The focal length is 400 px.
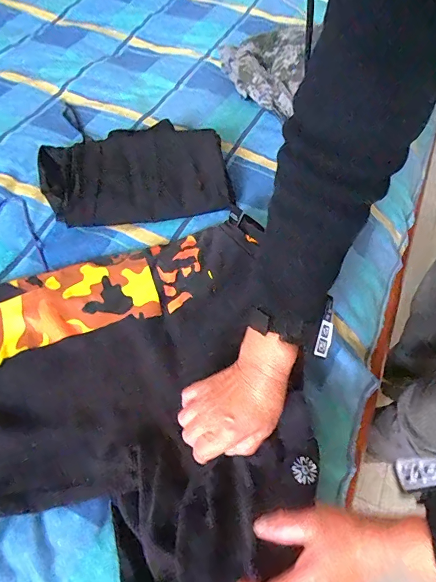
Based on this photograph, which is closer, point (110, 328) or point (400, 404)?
point (110, 328)

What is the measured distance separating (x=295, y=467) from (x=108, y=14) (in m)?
1.097

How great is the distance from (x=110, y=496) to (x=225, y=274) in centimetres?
30.0

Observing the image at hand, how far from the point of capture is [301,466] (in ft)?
1.417

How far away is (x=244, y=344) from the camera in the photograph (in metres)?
0.412

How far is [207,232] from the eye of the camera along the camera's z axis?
0.604 meters

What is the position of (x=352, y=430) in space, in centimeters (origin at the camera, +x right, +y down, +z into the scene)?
(18.8, 19.4, 54.3)

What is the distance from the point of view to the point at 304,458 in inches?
17.20

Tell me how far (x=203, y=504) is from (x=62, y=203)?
0.462 metres

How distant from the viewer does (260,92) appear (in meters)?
0.763

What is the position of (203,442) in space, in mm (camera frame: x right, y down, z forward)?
(-13, 151, 394)

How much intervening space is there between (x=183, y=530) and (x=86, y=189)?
48.9cm

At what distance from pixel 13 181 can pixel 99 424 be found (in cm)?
43.7

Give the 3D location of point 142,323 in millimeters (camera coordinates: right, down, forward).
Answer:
(-98, 44, 527)

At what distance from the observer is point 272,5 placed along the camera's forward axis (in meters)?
1.060

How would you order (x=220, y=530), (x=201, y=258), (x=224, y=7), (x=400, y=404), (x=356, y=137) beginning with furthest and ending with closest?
(x=224, y=7)
(x=400, y=404)
(x=201, y=258)
(x=220, y=530)
(x=356, y=137)

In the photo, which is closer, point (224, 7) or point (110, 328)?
point (110, 328)

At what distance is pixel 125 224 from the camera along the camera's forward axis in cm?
62.6

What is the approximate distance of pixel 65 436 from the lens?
45.1 cm

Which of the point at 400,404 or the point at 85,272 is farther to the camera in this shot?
the point at 400,404

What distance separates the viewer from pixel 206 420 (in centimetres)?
39.5

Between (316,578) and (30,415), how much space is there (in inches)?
13.20

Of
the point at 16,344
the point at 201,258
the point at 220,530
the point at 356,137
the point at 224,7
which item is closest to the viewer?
the point at 356,137
